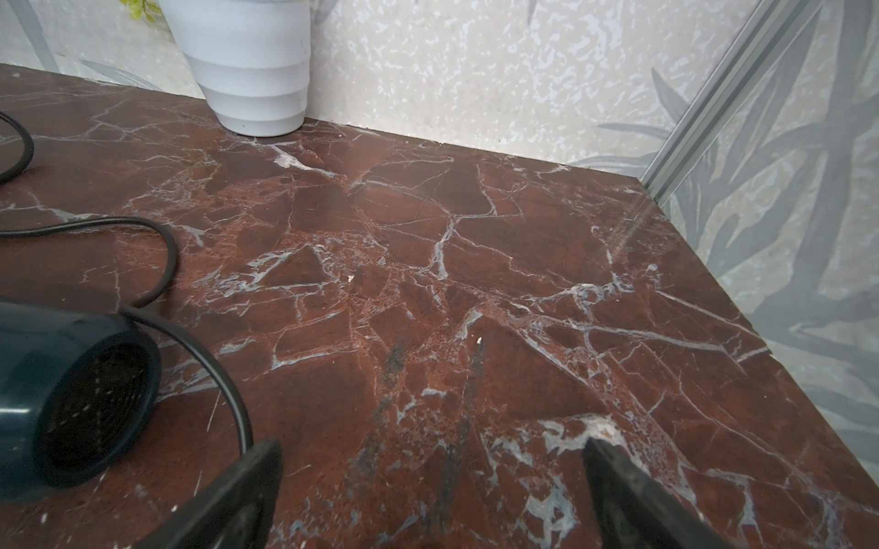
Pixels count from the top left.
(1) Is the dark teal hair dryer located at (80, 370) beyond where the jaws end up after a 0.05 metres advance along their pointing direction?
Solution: No.
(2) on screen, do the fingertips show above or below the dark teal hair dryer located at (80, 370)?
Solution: Below.
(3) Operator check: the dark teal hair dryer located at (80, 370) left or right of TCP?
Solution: Left.
